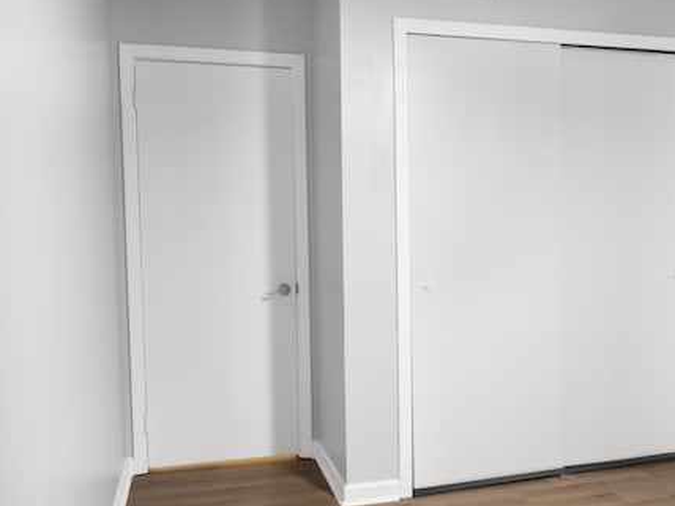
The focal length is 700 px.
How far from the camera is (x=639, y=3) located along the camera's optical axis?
11.8 ft

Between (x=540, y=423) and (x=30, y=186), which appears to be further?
(x=540, y=423)

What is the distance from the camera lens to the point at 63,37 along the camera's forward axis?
2241mm

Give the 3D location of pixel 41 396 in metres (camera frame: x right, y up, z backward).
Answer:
(-0.68, -0.33, -1.67)

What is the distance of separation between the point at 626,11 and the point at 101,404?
10.3ft

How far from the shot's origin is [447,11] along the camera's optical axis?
132 inches

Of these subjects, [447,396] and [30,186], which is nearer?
[30,186]

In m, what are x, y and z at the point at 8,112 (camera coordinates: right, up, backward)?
(-0.65, 0.28, -1.47)

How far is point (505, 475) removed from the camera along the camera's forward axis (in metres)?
3.45

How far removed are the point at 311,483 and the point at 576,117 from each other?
2341 mm

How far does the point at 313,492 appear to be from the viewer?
3.46 meters

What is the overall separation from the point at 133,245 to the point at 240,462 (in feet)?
4.37

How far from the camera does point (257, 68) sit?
12.8 feet

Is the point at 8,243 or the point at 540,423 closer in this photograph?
the point at 8,243

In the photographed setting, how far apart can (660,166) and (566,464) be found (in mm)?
1678

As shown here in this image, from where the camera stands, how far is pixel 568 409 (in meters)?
3.57

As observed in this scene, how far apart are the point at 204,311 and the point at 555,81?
2.22 metres

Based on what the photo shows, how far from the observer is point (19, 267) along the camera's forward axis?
151 centimetres

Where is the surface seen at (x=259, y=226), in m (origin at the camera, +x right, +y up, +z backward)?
(-0.43, 0.15, -3.94)

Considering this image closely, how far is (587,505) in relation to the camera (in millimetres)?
3144

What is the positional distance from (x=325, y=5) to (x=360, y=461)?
88.5 inches
